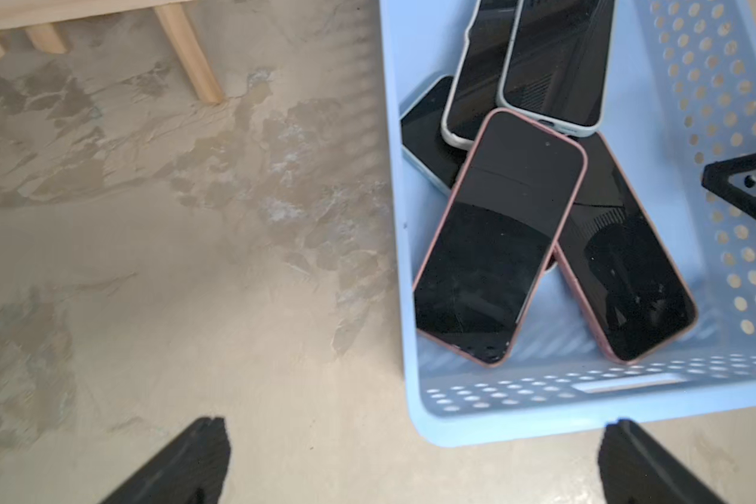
The along-axis distance from the fingertips to the pink-edged phone @ (617, 267) works out to 16.6 cm.
To aim the arm at the pink-cased phone @ (493, 112), jog it 5.2 cm right and 1.9 cm up.
The axial distance from the jaws to the pink-cased phone @ (493, 112) is 21.6 cm.
Taken left-right from the claw, the pink-edged phone @ (617, 267) is located 13.6 cm right.
